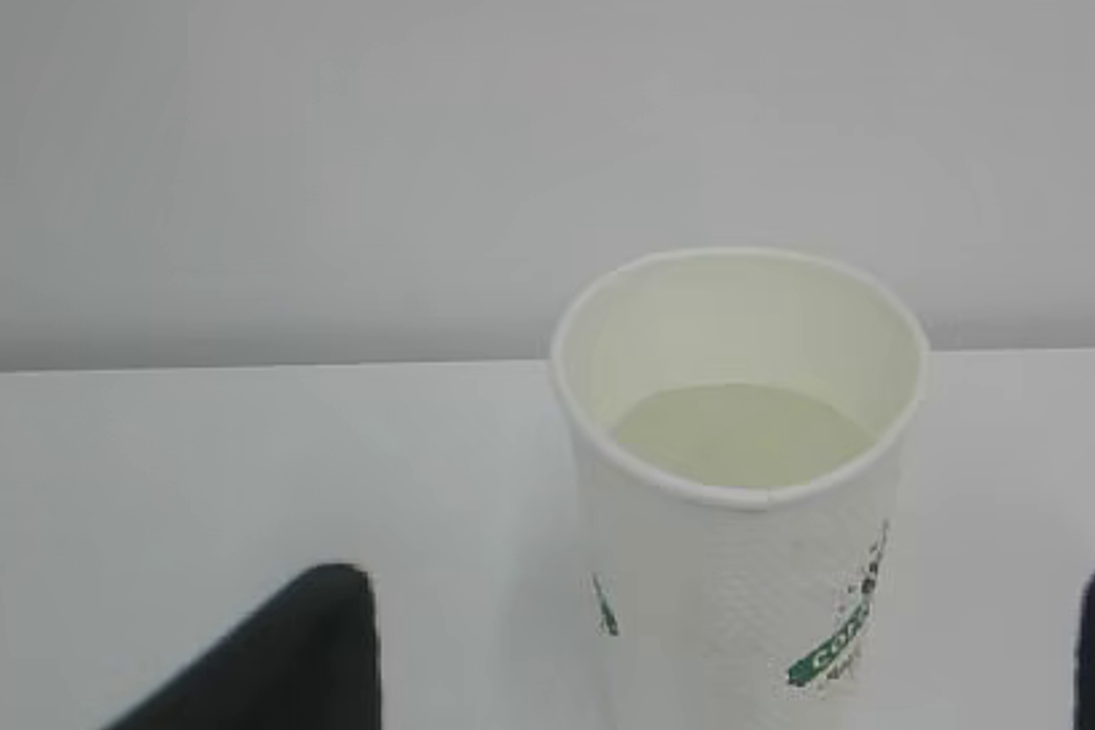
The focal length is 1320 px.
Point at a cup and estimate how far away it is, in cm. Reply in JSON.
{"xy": [747, 516], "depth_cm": 23.8}
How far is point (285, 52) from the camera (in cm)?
42.4
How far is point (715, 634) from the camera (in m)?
0.26
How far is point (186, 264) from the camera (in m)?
0.47
